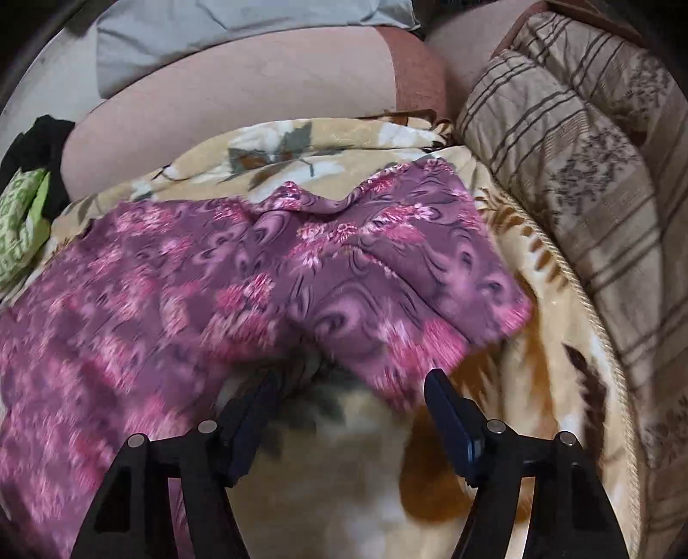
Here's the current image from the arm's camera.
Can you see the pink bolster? yep
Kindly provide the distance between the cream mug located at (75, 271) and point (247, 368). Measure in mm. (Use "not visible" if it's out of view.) not visible
